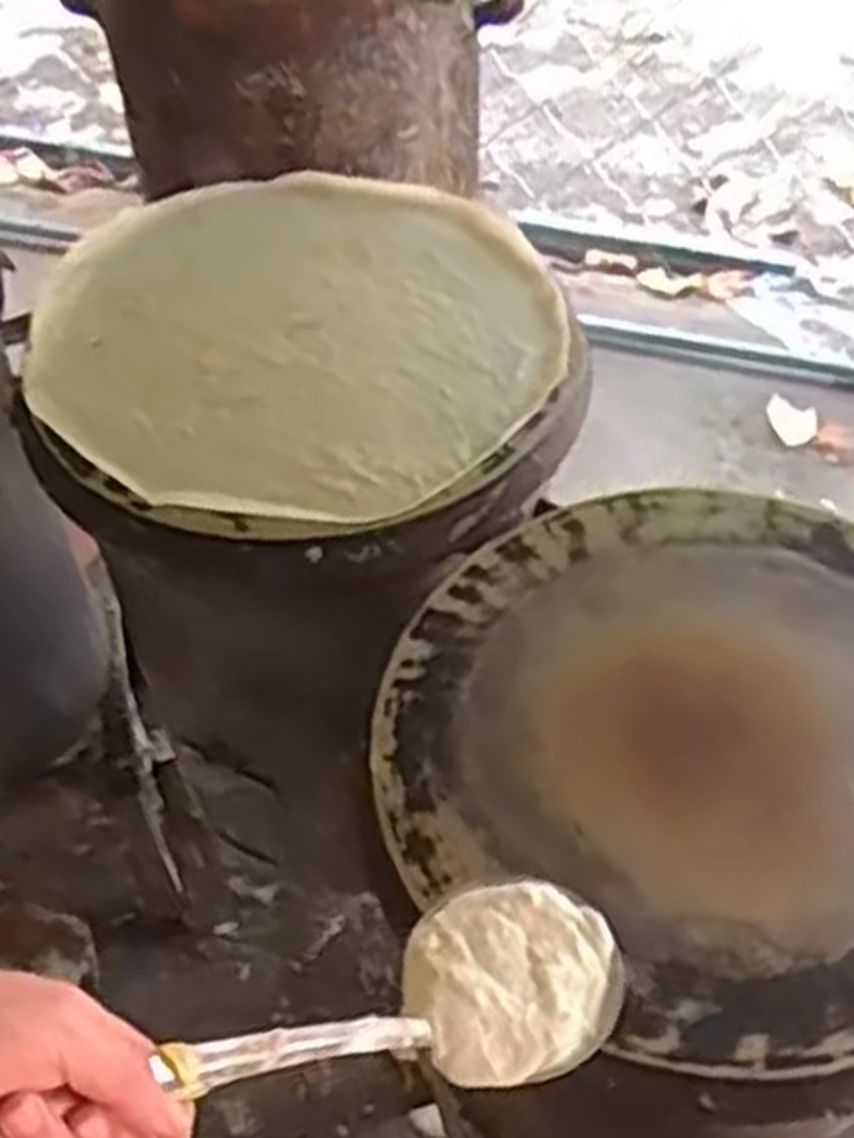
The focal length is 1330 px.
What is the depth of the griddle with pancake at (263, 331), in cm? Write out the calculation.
Endpoints: (23, 353), (574, 353)
Real span ≈ 40.1 cm
Apparent span = 574 - 23 = 551 px
Distance = focal length * real span / apparent span = 1330 * 40.1 / 551 = 96.8 cm
